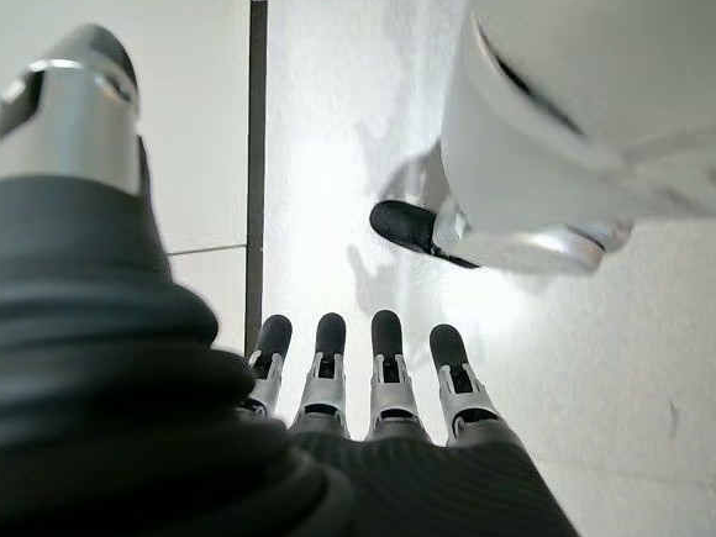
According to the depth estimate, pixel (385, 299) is 63 cm from the camera.
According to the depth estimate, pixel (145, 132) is 37 cm from the camera.
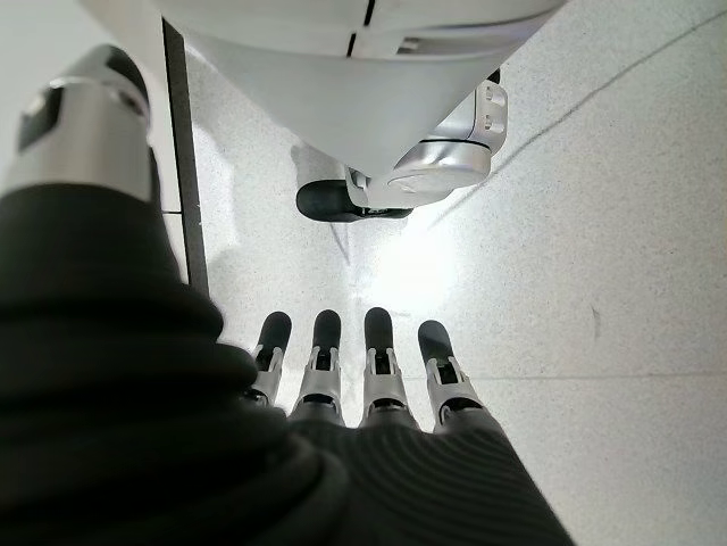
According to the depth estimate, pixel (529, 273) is 57 cm from the camera.
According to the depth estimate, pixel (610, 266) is 56 cm from the camera.
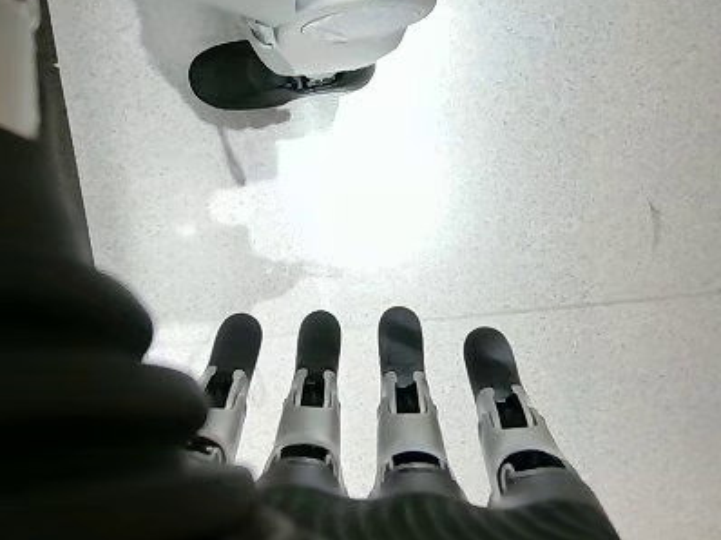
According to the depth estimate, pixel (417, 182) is 62 cm from the camera.
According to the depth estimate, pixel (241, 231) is 61 cm from the camera.
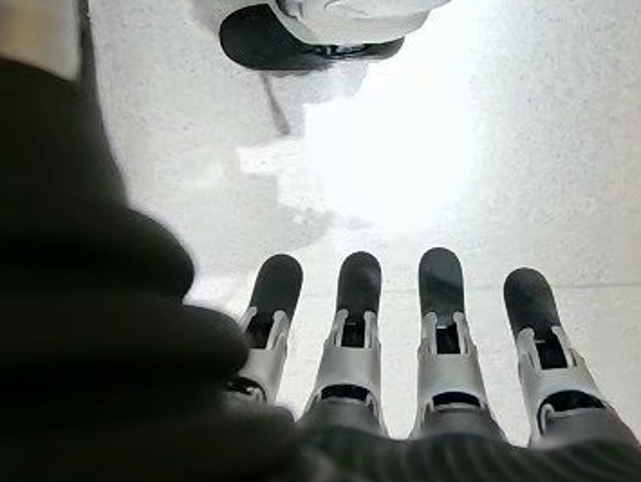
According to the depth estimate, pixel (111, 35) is 57 cm from the camera.
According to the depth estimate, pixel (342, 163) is 61 cm from the camera.
